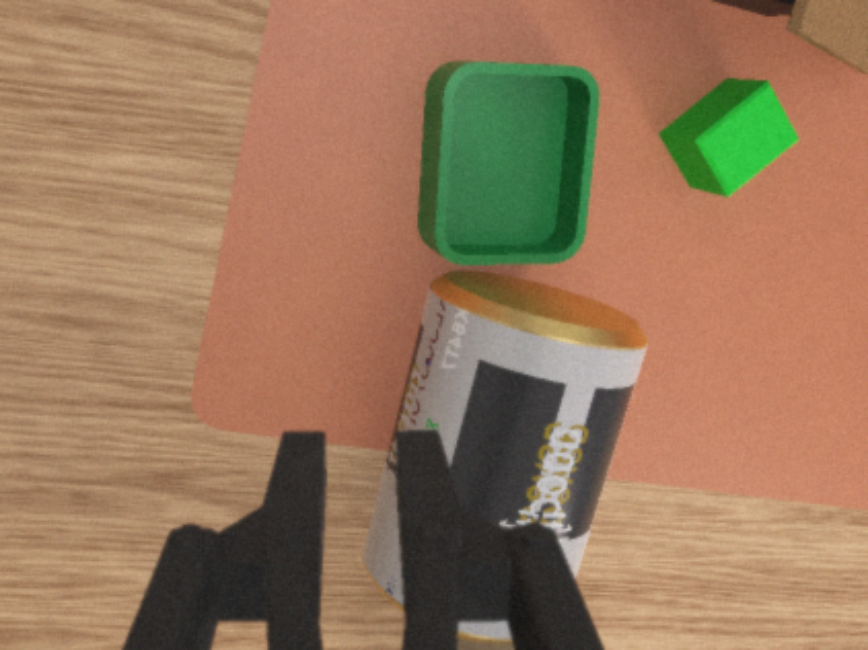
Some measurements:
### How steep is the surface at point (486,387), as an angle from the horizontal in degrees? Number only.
41

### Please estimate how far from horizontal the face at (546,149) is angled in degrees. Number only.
0

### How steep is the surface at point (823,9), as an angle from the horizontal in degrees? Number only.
32

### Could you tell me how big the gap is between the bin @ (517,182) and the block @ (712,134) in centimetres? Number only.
3.5

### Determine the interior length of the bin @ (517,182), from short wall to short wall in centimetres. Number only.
6.1

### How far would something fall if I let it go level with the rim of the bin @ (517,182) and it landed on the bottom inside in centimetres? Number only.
1.7

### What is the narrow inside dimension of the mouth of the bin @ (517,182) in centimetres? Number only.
4.9

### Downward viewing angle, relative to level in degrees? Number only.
65

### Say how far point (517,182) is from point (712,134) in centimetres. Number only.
6.9

